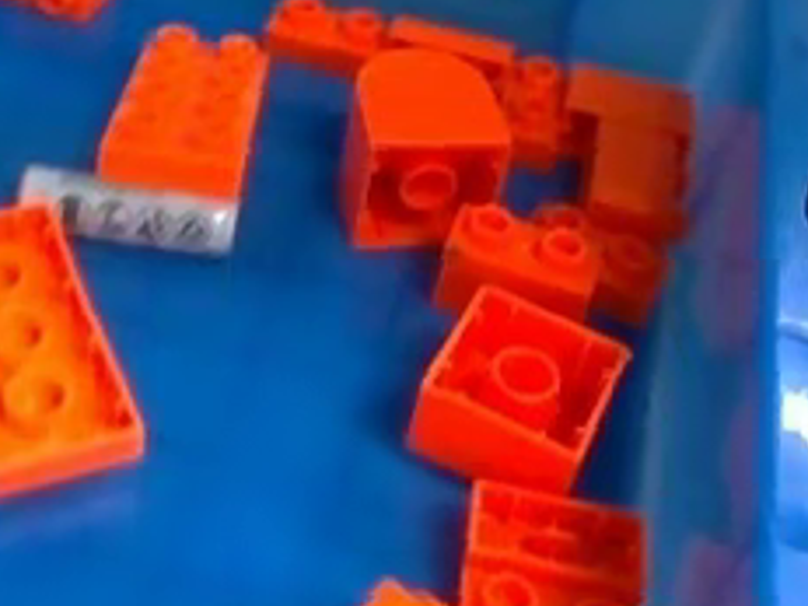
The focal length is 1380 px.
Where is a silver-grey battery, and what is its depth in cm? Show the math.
Location: (99, 211)
Edge pixels: (19, 193), (232, 235)
Apparent size = sqrt((232 - 19)^2 + (235 - 193)^2) = 217 px
Actual size ≈ 4.5 cm
Distance = focal length * actual size / apparent size = 1380 * 4.5 / 217 = 28.6 cm
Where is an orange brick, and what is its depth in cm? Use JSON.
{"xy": [29, 369], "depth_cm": 25.3}
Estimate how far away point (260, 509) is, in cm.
24.8
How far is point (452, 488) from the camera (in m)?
0.254
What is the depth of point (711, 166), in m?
0.293
